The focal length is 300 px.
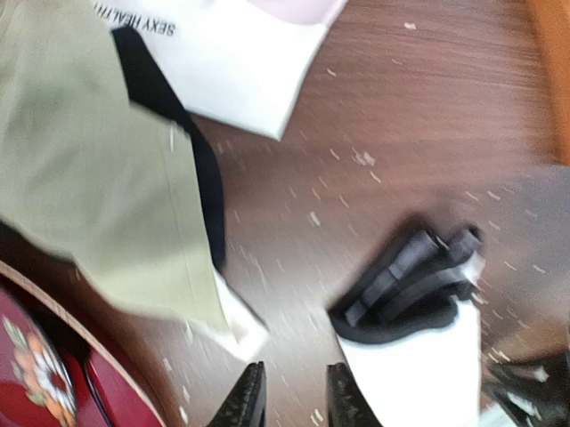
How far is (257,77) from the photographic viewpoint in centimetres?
15.4

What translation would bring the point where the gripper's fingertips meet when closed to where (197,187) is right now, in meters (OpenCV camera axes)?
(-0.047, -0.069, 0.043)

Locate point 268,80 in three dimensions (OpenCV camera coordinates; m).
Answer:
(-0.014, -0.080, 0.155)

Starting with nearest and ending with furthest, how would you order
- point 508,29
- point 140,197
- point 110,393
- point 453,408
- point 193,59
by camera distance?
point 140,197, point 193,59, point 110,393, point 508,29, point 453,408

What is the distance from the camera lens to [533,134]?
21.7cm

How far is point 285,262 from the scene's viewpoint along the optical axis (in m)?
0.182

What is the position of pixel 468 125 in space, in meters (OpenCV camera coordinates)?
(0.135, -0.075, 0.198)

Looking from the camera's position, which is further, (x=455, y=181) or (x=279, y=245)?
(x=455, y=181)

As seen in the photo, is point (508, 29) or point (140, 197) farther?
point (508, 29)

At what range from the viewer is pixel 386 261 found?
7.67 inches

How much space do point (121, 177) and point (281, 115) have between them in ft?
0.299

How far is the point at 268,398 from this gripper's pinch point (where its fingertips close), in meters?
0.131

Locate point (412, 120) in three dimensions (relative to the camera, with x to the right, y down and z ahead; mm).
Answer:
(82, -70, 187)

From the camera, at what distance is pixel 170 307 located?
0.464 ft

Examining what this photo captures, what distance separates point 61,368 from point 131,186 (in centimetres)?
13.7

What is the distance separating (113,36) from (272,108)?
102mm

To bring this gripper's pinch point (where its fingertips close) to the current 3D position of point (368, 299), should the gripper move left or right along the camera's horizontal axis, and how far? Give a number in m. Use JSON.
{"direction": "right", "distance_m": 0.049}

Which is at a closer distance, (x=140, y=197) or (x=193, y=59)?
(x=140, y=197)

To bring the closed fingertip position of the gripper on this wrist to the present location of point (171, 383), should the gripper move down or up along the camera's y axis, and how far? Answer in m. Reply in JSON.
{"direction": "down", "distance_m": 0.062}

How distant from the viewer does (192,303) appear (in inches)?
5.59

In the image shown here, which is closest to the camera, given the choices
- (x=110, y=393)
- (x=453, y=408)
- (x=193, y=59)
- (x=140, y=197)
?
(x=140, y=197)

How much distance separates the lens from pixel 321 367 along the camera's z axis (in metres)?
0.201

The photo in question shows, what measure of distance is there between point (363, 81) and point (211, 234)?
0.440 ft

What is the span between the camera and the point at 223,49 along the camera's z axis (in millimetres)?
148

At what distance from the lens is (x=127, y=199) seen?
12.3 centimetres

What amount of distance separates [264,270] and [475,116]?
0.651 feet

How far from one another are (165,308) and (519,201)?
294mm
